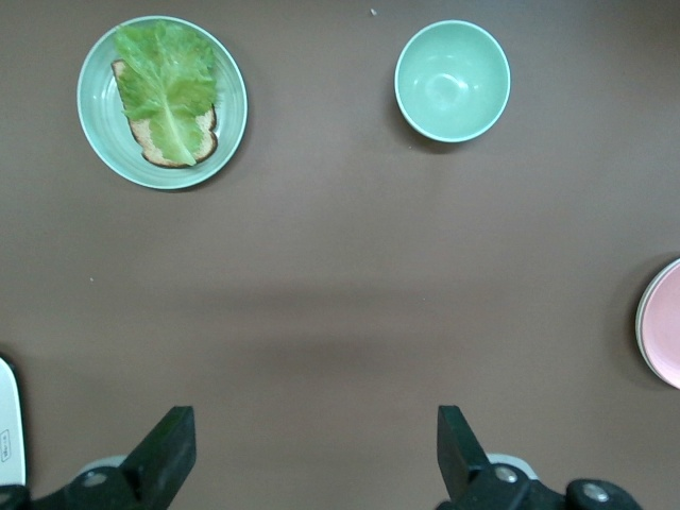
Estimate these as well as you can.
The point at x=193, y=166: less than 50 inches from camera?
yep
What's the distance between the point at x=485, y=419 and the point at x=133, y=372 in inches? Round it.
19 inches
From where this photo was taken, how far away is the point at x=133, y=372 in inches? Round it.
22 inches
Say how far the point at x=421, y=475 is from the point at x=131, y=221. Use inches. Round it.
21 inches
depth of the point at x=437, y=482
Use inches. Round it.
23 inches
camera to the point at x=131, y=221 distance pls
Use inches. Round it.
21 inches
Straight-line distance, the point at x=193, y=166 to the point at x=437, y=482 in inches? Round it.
22 inches
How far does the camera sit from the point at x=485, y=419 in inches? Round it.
23 inches
